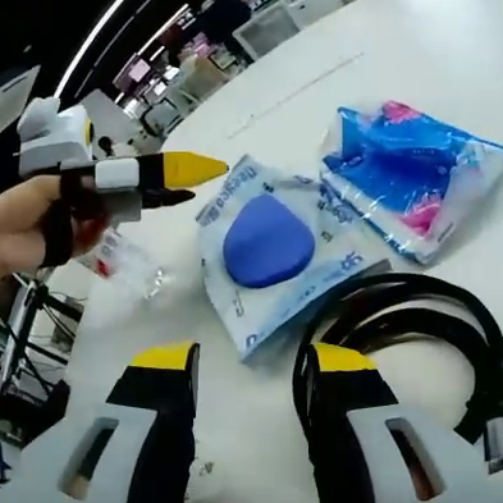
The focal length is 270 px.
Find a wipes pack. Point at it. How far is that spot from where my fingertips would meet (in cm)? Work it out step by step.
Where the fingertips would meet: at (271, 336), depth ≈ 12.8 cm
Wipes pack: at (280, 241), depth ≈ 20.7 cm
Ahead = object depth − fingertip depth = 20.7 − 12.8 = 7.9 cm
Right of the fingertips ≈ 1.3 cm
Down from the fingertips ≈ -4.4 cm
Distance = √(ahead² + right² + down²) = √(7.9² + 1.3² + (-4.4)²) = 9.1 cm
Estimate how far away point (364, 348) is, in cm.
12.4
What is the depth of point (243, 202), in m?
0.280
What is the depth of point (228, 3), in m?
1.711
